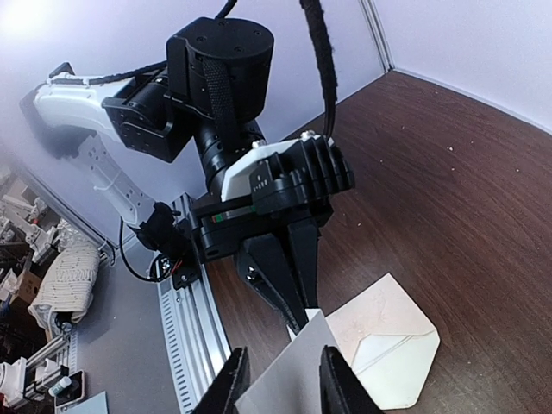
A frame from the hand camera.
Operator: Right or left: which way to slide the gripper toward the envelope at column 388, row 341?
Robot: right
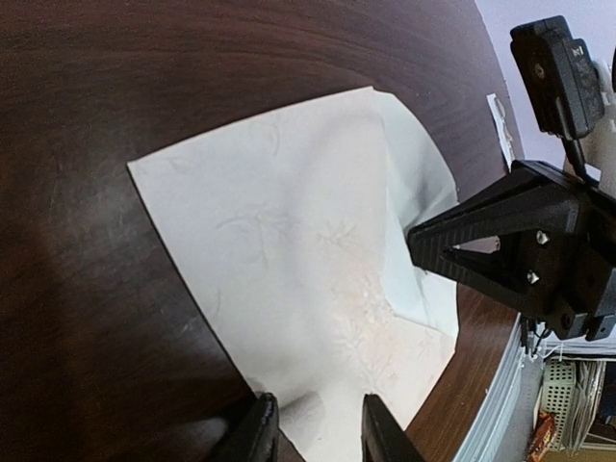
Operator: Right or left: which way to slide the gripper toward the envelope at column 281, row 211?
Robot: left
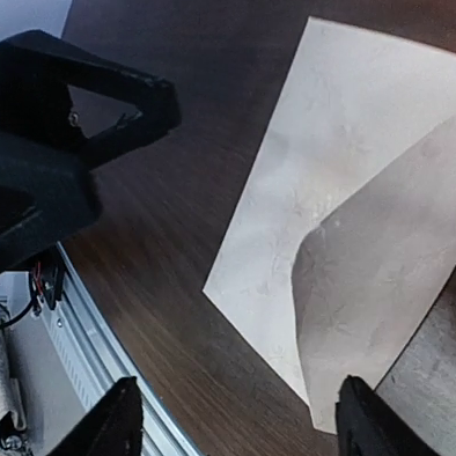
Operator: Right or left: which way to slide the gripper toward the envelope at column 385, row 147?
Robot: right
